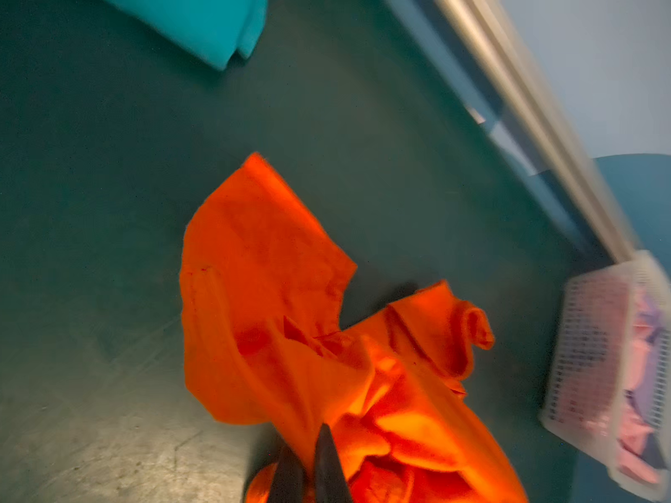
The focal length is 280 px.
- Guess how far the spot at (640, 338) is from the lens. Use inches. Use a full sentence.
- The spot at (640, 338) lies at roughly 17.9 in from the camera.
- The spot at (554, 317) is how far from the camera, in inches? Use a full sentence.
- Seen from the camera, the spot at (554, 317) lies at a depth of 21.6 in.
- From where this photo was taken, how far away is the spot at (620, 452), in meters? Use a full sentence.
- The spot at (620, 452) is at a depth of 0.431 m.
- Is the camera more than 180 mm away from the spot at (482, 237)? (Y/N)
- Y
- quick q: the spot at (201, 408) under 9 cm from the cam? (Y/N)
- N
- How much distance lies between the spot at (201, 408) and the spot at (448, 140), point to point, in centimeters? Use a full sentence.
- Measured point to point, the spot at (201, 408) and the spot at (448, 140) are 41.7 cm apart.
